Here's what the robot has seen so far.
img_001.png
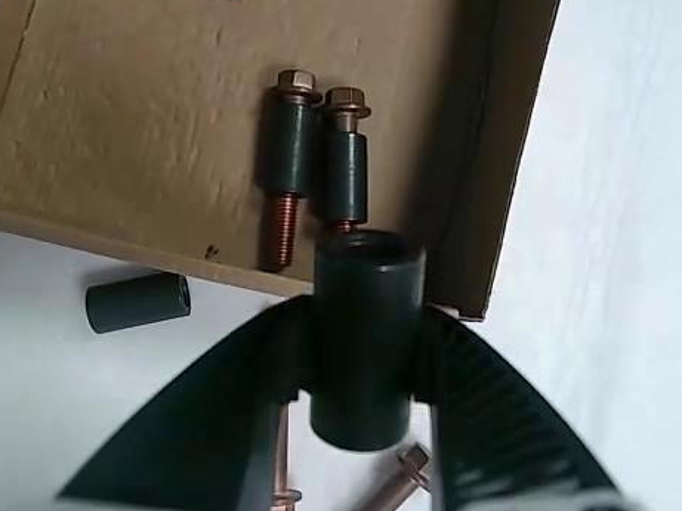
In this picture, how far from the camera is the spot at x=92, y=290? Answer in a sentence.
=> The depth is 0.248 metres.
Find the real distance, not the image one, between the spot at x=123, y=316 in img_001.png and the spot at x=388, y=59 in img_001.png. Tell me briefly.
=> Straight line: 0.141 metres.
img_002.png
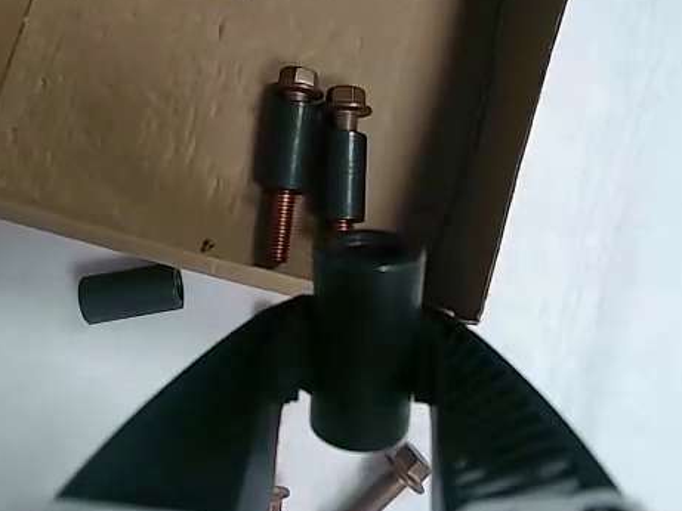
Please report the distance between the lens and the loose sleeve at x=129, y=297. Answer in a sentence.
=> The loose sleeve at x=129, y=297 sits about 0.243 metres away.
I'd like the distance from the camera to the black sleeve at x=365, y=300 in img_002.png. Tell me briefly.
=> Estimated at 0.124 metres.
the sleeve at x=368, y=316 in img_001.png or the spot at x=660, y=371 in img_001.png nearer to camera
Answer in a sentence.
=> The sleeve at x=368, y=316 in img_001.png sits closer.
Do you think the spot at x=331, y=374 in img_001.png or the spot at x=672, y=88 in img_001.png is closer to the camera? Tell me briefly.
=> the spot at x=331, y=374 in img_001.png
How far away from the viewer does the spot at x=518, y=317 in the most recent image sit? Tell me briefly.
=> Roughly 0.263 metres.
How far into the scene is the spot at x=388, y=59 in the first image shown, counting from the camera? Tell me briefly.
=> 0.266 metres.
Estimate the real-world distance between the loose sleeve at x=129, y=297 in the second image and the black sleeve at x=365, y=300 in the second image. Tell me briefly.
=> Around 0.144 metres, point to point.
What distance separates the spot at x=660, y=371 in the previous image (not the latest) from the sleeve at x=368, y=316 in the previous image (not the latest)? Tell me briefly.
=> Approximately 0.187 metres.
